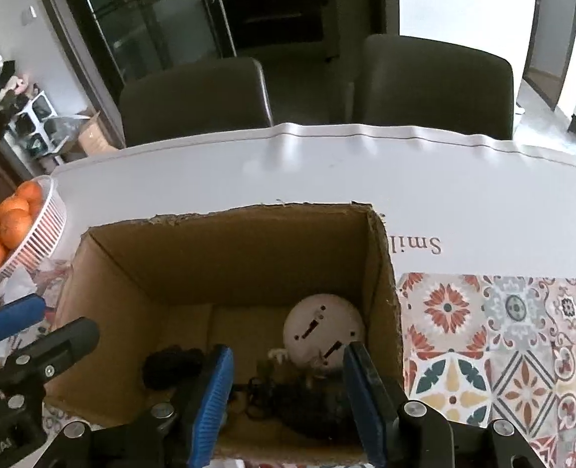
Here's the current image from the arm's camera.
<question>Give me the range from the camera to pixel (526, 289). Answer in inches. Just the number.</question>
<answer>11.2</answer>
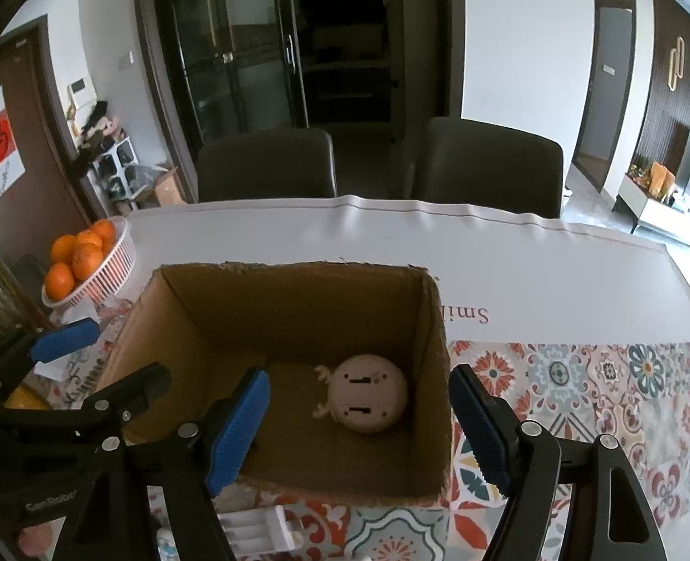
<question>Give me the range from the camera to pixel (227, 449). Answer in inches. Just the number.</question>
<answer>2.7</answer>
